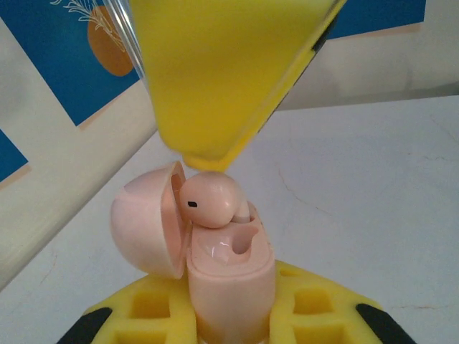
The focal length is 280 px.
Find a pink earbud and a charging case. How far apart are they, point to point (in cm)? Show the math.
Pink earbud: pixel (209, 201), depth ≈ 6.8 cm
Charging case: pixel (229, 279), depth ≈ 5.9 cm
Gap in the image plane ≈ 1.6 cm
Depth gap = 6.8 - 5.9 = 0.9 cm
Distance = √(gap in the image plane² + depth gap²) = √(1.6² + 0.9²) = 1.8 cm
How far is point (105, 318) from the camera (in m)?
0.062
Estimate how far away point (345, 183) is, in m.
0.430
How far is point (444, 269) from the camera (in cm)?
29.2
